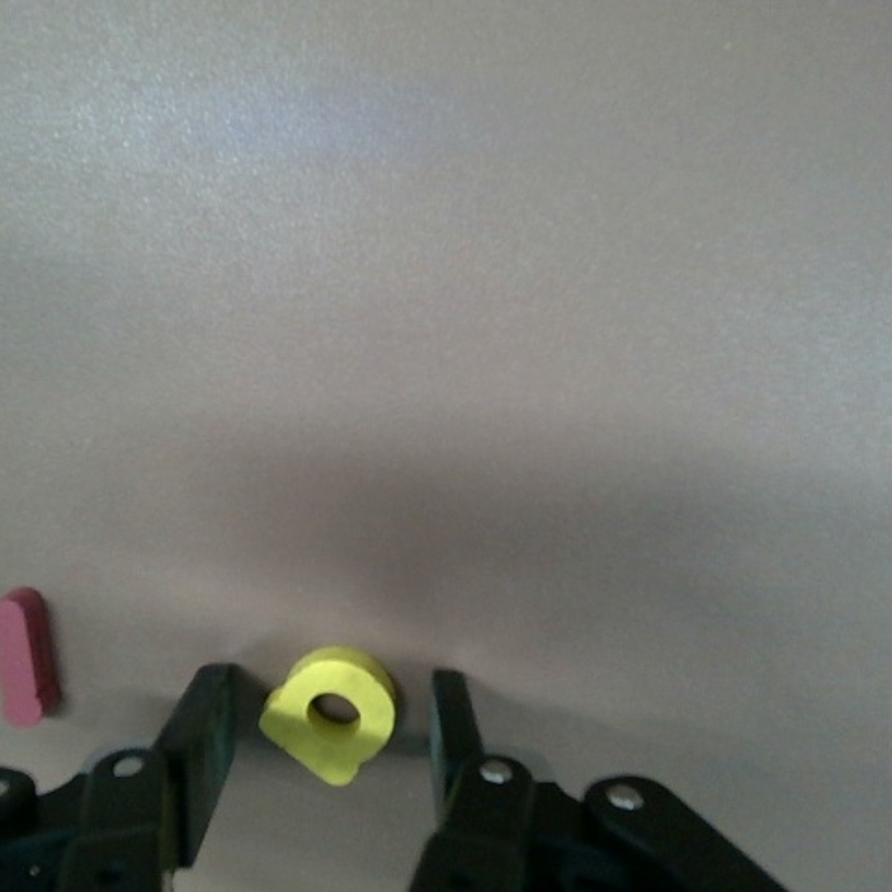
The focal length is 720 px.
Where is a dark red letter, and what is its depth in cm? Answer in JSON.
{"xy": [25, 655], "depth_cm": 14.9}
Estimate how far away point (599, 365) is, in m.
0.144
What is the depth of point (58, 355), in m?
0.146
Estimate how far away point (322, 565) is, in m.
0.151
